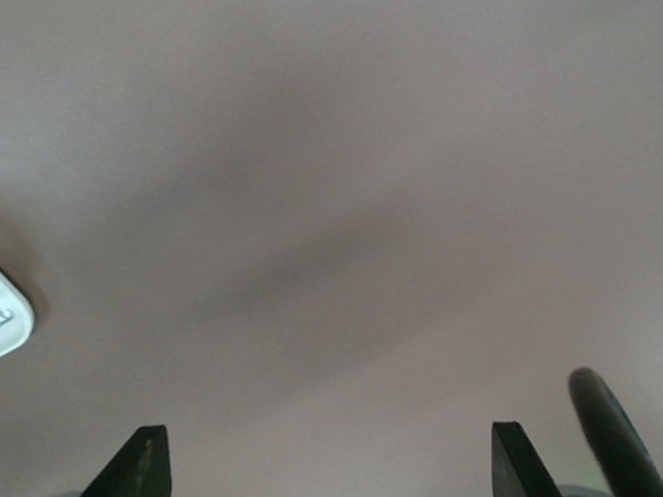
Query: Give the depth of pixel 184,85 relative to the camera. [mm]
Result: 366 mm
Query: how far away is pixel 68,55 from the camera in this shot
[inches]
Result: 14.1 in
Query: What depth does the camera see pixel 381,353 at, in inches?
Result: 18.2 in
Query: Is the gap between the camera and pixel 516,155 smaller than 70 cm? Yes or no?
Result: yes
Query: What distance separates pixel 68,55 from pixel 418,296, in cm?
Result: 30.0 cm
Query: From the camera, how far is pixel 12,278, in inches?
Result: 17.1 in
